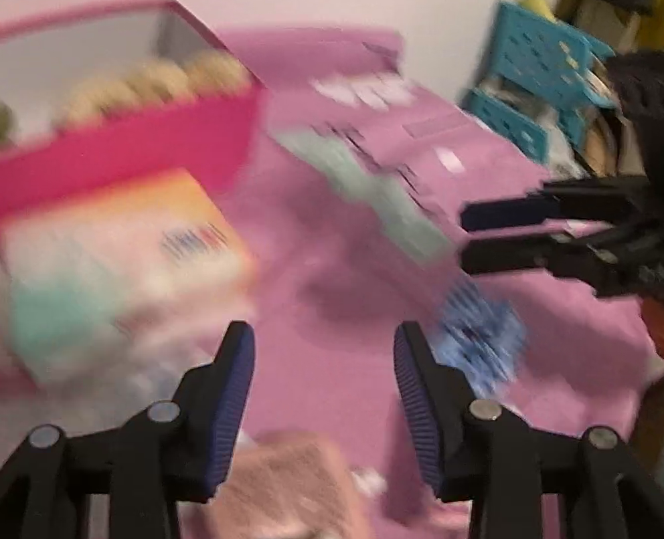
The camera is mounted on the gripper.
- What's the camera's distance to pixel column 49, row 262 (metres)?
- roughly 0.159 metres
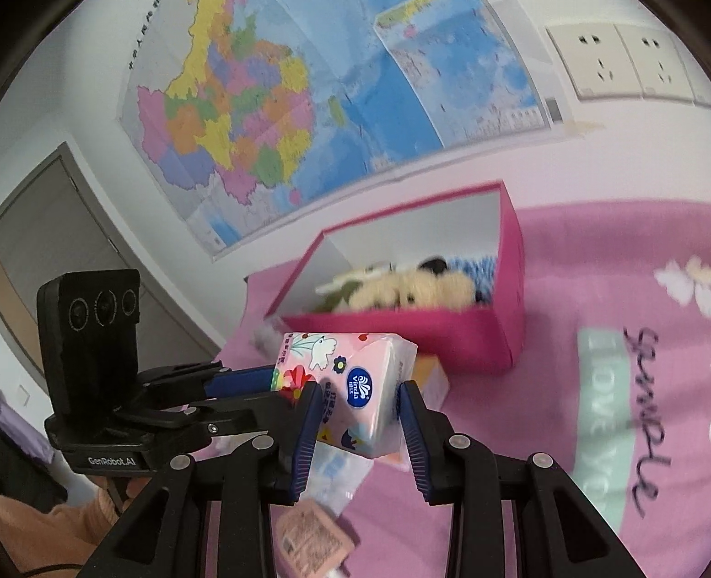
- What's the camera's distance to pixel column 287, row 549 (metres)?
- roughly 0.162 metres
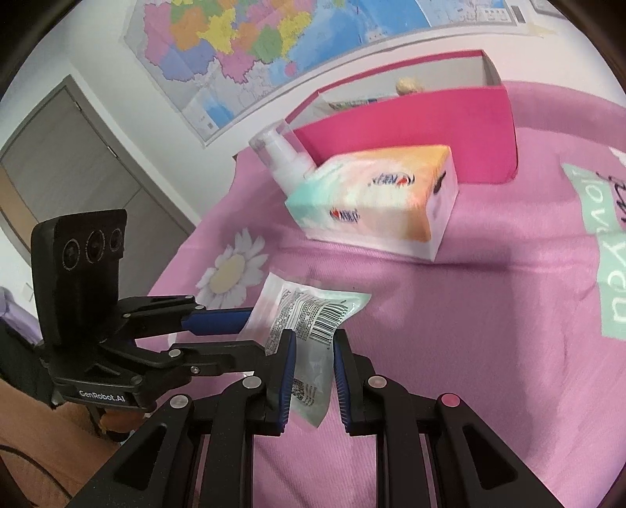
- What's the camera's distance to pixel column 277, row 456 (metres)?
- roughly 0.121 metres
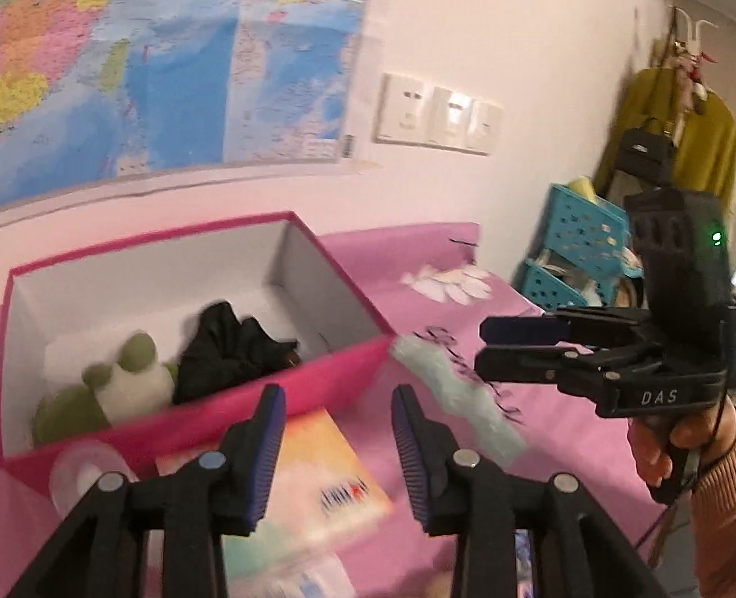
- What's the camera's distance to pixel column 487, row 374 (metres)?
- roughly 0.164 metres
